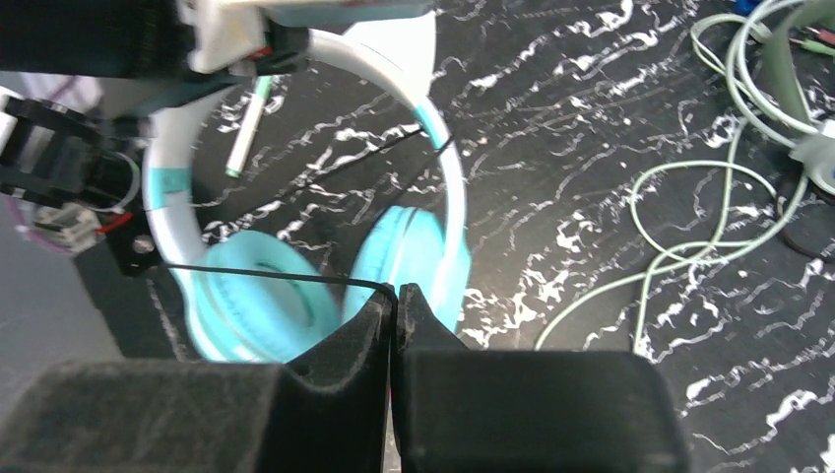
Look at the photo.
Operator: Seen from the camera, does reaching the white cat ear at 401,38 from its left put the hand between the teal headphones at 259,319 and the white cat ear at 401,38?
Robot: Yes
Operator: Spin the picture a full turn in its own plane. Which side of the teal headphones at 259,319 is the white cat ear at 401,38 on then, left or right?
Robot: Right
